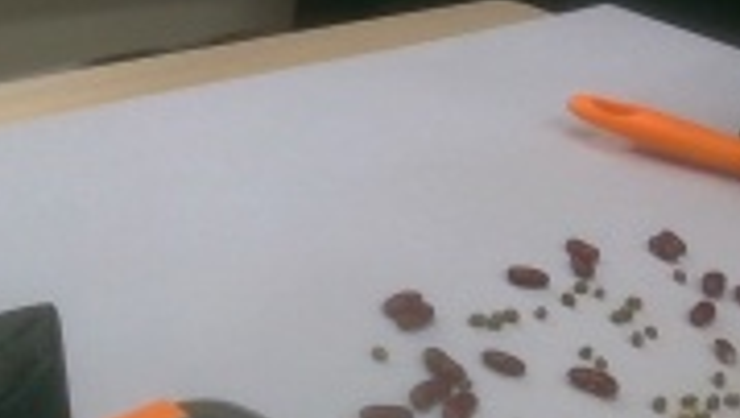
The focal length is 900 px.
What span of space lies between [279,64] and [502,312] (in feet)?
1.049

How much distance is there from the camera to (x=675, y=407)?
28.3cm

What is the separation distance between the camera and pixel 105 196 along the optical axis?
371mm

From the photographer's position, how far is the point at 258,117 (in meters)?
0.457

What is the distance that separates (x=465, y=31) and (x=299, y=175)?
0.324 m

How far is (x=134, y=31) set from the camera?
1.689 metres

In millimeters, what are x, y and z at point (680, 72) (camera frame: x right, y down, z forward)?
(203, -88, 594)

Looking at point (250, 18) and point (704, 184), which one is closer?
point (704, 184)

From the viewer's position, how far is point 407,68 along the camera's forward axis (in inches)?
21.49

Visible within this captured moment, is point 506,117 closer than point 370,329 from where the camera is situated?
No

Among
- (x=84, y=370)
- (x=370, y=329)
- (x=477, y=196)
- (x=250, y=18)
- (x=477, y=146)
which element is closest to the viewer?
(x=84, y=370)

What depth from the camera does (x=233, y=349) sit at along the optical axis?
28.9 centimetres

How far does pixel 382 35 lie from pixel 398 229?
31.7 cm

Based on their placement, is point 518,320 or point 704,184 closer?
point 518,320

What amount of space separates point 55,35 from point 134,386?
4.755 feet

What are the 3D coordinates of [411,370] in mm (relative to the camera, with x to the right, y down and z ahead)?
(13, 53, 289)

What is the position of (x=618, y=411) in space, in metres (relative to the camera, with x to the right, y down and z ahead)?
(0.079, 0.064, 0.279)

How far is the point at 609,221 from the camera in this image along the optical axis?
15.50 inches

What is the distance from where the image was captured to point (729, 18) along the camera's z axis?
1041mm

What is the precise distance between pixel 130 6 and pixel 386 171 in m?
1.364

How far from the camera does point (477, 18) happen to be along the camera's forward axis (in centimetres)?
72.3

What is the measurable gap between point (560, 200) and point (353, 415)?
181mm

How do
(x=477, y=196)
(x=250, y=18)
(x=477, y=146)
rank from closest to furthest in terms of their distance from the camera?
(x=477, y=196) < (x=477, y=146) < (x=250, y=18)
